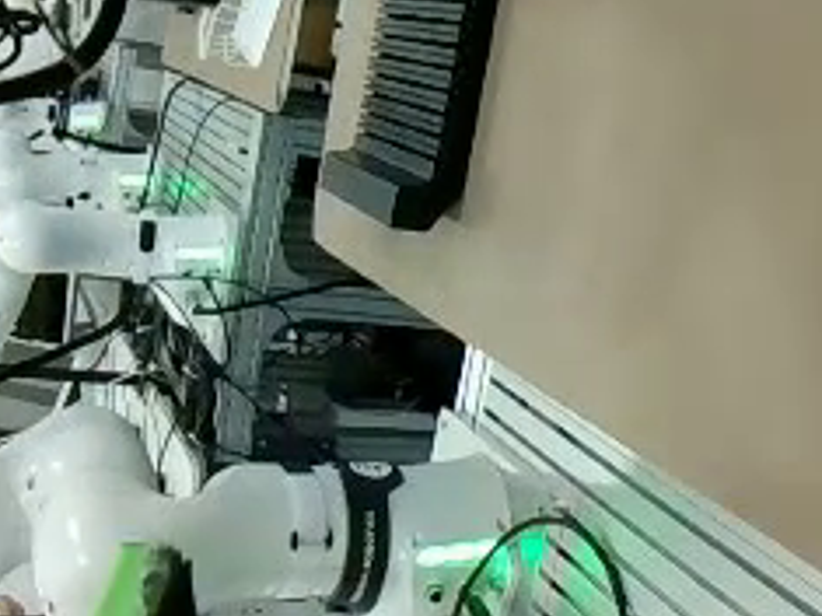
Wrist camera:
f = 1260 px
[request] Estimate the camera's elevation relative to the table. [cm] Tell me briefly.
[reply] It's 35.1 cm up.
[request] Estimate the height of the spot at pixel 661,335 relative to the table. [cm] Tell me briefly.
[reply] Its height is 0.0 cm.
